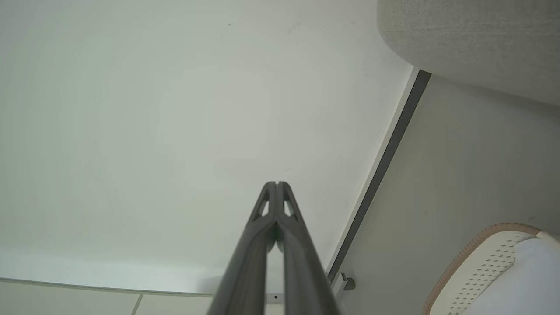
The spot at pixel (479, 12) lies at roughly 17 cm from the camera.
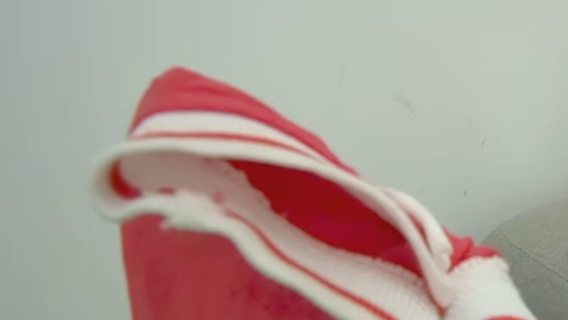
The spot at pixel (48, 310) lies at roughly 72 cm from the camera.
